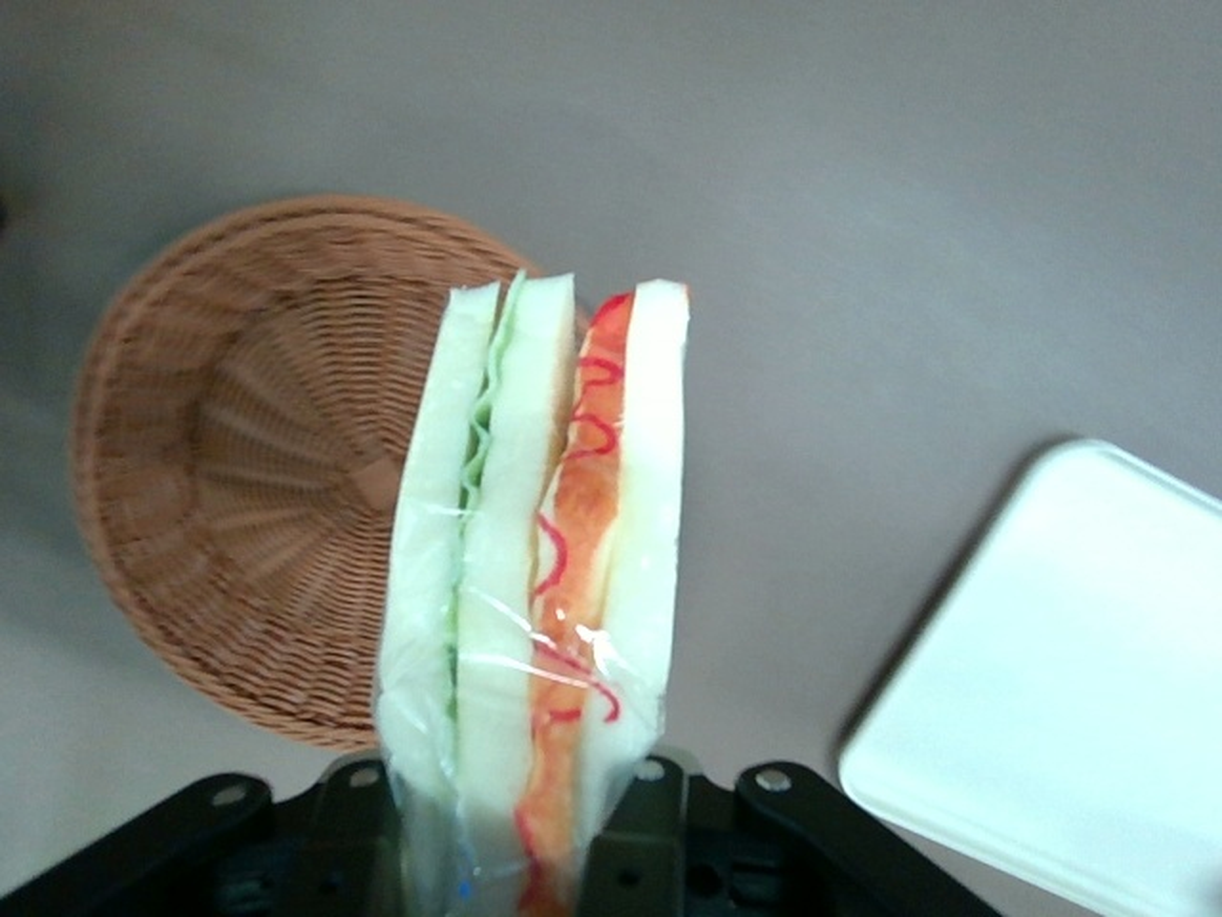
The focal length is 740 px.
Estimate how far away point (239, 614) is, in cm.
43.2
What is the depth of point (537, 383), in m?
0.14
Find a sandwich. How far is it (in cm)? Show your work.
Location: (524, 658)
Edges: (389, 585), (672, 609)
Size in the image = sqrt((672 - 389)**2 + (609 - 585)**2) = 284 px
Actual size ~ 4.6 cm
Depth = focal length * actual size / size in the image = 740 * 4.6 / 284 = 12.0 cm
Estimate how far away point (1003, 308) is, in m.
0.40
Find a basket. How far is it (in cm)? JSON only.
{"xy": [252, 381], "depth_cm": 40.4}
